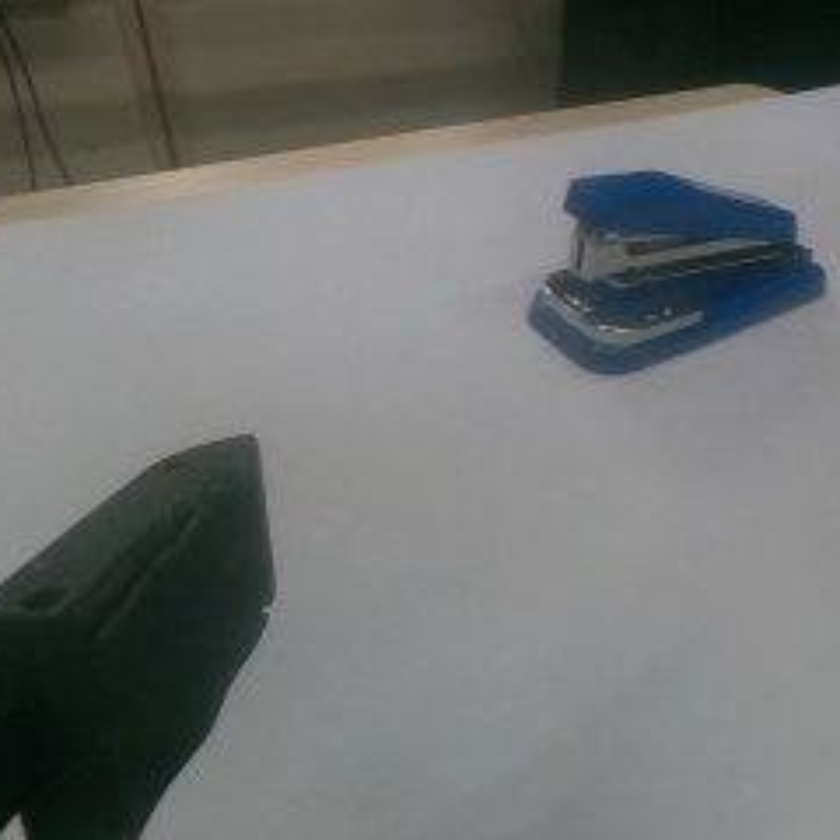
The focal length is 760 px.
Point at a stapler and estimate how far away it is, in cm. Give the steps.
Pixel: (691, 264)
Endpoints: (534, 301), (783, 208)
Size in pixels = sqrt((783 - 534)^2 + (301 - 208)^2) = 266 px
Actual size ≈ 11.2 cm
Distance = focal length * actual size / size in pixels = 760 * 11.2 / 266 = 32.0 cm
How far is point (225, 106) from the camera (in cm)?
140.9
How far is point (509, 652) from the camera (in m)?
0.186
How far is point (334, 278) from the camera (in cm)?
33.0
